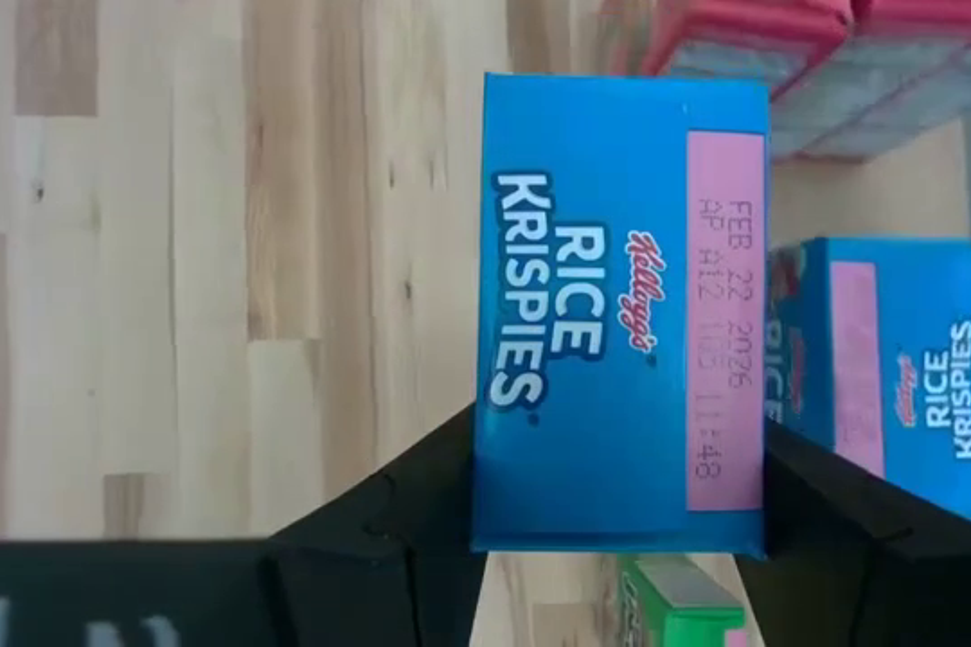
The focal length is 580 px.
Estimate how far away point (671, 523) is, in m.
0.08
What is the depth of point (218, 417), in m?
0.37
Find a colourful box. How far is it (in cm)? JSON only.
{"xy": [682, 611], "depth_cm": 28.6}
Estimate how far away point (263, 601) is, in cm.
3.5
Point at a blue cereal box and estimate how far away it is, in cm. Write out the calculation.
Pixel: (619, 448)
Opposite edges: (617, 550), (627, 79)
Size in the image = sqrt((627 - 617)**2 + (550 - 79)**2) = 471 px
Actual size ~ 6.9 cm
Depth = focal length * actual size / size in the image = 580 * 6.9 / 471 = 8.5 cm
